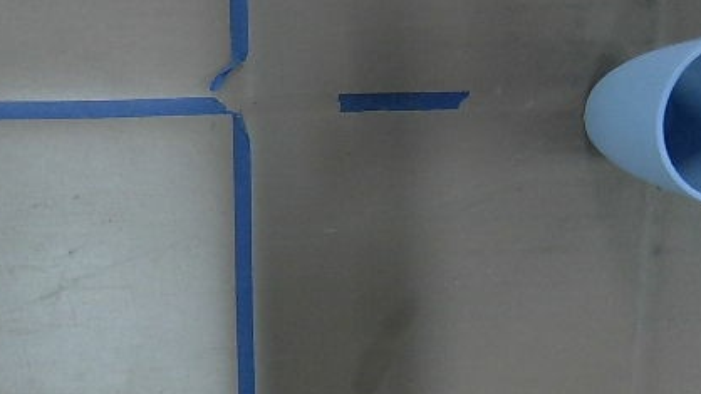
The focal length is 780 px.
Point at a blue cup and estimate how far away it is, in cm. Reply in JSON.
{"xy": [685, 118], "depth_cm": 43.7}
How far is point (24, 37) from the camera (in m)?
0.437
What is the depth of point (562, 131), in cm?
45.0
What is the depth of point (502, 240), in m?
0.460
